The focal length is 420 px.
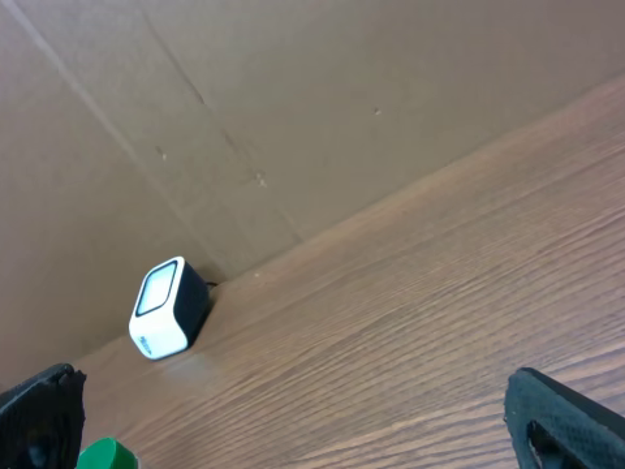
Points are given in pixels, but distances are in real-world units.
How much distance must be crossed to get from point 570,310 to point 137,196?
590mm

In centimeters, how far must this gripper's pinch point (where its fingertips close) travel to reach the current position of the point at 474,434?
21.8

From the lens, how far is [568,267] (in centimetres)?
33.0

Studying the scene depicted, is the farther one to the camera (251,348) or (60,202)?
(60,202)

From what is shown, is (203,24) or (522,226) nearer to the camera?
(522,226)

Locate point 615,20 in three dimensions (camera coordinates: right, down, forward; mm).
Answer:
(358, -253, 500)

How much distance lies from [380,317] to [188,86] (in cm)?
40.0

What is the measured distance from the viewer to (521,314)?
0.319 meters

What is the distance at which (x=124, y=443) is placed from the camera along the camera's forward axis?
47.7 centimetres

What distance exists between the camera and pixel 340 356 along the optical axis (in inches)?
15.56

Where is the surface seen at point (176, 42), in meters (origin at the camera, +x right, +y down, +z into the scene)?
(-0.177, -0.250, 0.544)

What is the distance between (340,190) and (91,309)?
51.8 centimetres

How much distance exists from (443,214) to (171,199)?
40.6 cm

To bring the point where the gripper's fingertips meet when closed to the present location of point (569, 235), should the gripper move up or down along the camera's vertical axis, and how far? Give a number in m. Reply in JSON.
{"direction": "up", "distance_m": 0.034}

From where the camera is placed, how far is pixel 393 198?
1.989 feet

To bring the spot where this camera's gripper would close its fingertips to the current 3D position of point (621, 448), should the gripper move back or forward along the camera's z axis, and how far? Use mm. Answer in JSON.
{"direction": "back", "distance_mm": 32}

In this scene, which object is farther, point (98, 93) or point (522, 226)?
point (98, 93)

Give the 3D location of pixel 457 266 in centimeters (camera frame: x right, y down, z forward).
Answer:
(13.8, 3.0, 40.5)

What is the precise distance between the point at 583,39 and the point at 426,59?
18.7 centimetres

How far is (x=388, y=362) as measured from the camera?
35.4cm

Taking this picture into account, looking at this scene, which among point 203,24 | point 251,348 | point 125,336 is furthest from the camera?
point 125,336

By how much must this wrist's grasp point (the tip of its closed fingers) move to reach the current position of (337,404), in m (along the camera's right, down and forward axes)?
(0.023, 0.106, 0.254)

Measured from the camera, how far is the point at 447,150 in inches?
23.08

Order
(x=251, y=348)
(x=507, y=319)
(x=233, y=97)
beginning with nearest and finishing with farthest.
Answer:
1. (x=507, y=319)
2. (x=251, y=348)
3. (x=233, y=97)

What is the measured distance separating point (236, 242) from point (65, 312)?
382mm

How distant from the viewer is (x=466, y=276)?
1.268ft

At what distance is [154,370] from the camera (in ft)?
1.924
